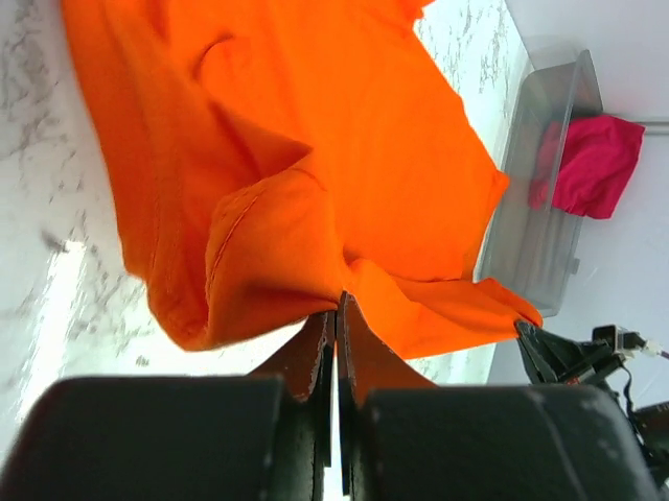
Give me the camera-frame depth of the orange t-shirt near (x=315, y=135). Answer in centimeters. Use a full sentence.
The distance from the camera to the orange t-shirt near (x=315, y=135) is 31.7 cm.
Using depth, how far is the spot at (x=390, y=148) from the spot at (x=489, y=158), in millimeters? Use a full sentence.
The direct distance between the spot at (x=390, y=148) and the spot at (x=489, y=158) works out to 256 mm.
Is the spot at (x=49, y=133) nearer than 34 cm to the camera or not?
Yes.
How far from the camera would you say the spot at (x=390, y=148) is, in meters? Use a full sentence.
In camera coordinates, the spot at (x=390, y=148) has a depth of 0.408 m.
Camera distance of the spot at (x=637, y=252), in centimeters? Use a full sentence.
Along the camera's viewing axis, the spot at (x=637, y=252) is 78.7 cm out.
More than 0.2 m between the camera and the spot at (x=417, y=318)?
Yes.
